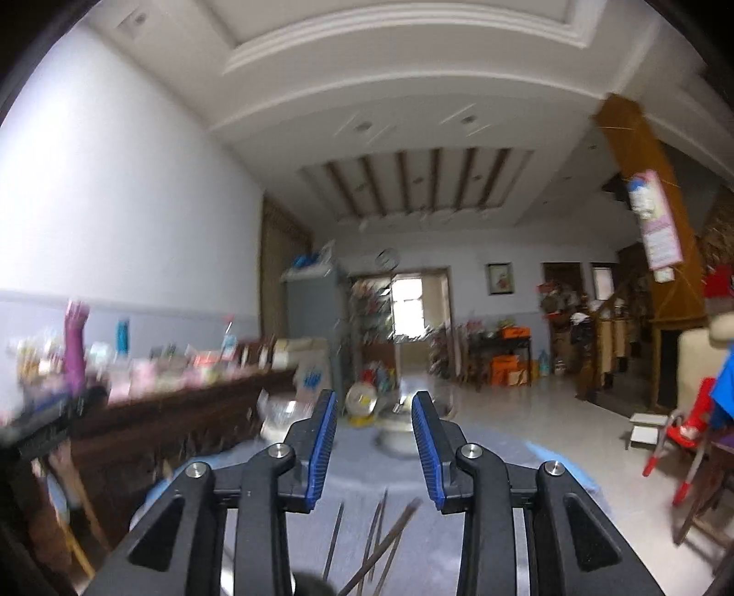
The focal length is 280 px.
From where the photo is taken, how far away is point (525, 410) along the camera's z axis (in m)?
2.619

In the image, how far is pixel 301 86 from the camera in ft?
4.860

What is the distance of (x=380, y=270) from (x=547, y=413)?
3.599 m

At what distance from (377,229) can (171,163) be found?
3641 mm

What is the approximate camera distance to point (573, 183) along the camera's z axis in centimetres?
305.8

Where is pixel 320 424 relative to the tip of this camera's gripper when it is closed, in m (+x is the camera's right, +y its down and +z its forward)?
(-0.019, -0.001, -0.036)

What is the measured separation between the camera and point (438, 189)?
344.9 centimetres

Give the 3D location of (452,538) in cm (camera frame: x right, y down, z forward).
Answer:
(11.8, 31.5, 31.4)

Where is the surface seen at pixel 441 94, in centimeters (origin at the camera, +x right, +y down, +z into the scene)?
(54.7, -180.8, 162.9)

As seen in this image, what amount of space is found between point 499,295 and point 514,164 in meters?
2.480

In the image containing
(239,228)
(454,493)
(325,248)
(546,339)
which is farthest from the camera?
(546,339)

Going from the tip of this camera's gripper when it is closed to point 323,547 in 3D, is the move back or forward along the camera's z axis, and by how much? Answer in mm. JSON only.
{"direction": "forward", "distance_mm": 184}

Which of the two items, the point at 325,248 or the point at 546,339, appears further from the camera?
the point at 546,339

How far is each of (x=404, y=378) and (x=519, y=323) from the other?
234.5 centimetres

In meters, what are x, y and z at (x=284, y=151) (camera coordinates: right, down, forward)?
(-0.853, -1.675, 2.288)

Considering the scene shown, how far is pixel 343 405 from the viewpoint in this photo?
3.141m

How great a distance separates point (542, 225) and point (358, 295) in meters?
3.842

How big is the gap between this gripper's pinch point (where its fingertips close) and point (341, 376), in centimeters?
309.1

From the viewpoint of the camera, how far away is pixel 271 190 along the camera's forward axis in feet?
9.754

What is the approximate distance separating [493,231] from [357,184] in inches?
110.49

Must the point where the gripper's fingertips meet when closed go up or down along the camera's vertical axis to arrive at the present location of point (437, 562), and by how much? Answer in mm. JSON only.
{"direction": "down", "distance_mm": 280}

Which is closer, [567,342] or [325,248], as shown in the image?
[325,248]

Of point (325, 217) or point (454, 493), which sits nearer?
point (454, 493)

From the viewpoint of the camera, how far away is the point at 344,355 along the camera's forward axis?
3394 millimetres

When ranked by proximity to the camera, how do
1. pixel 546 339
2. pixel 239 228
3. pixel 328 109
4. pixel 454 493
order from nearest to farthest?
pixel 454 493, pixel 328 109, pixel 239 228, pixel 546 339

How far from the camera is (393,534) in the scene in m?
0.342

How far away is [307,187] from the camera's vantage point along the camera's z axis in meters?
3.088
